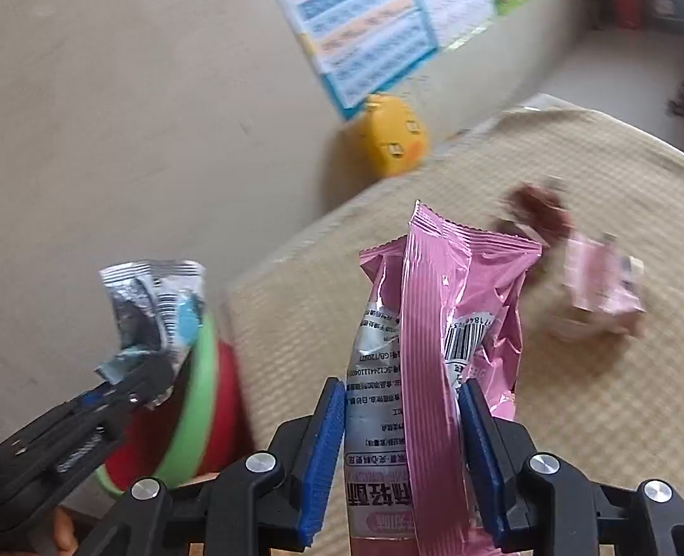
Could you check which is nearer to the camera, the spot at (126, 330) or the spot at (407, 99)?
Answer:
The spot at (126, 330).
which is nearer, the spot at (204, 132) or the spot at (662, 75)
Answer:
The spot at (204, 132).
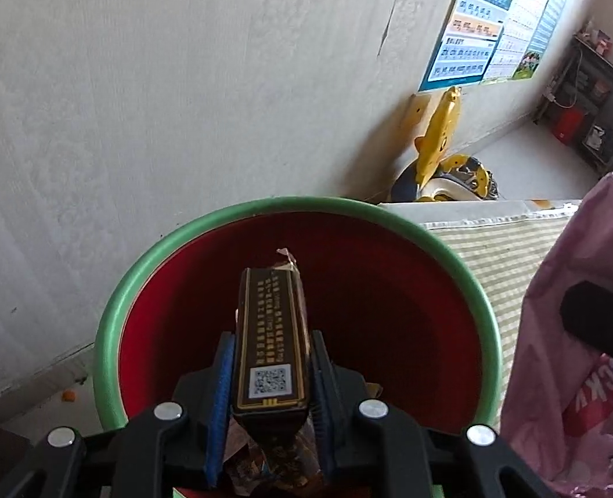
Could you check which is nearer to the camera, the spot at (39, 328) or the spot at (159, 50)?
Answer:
The spot at (159, 50).
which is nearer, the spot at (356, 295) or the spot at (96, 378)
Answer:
The spot at (96, 378).
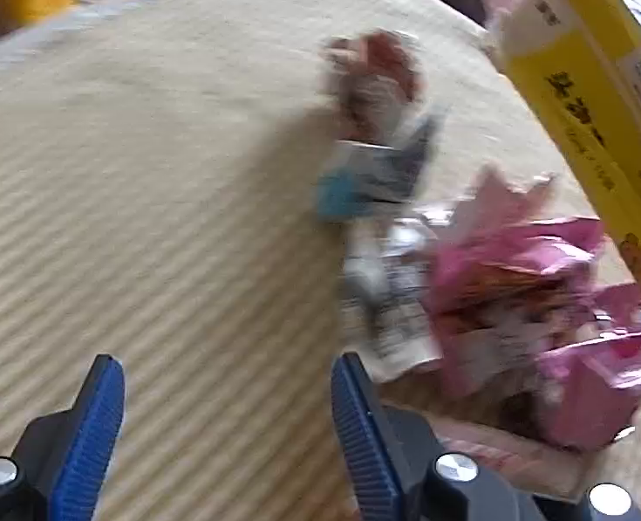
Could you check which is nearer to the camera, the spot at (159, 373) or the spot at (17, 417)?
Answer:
The spot at (17, 417).
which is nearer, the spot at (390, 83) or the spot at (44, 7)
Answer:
The spot at (390, 83).
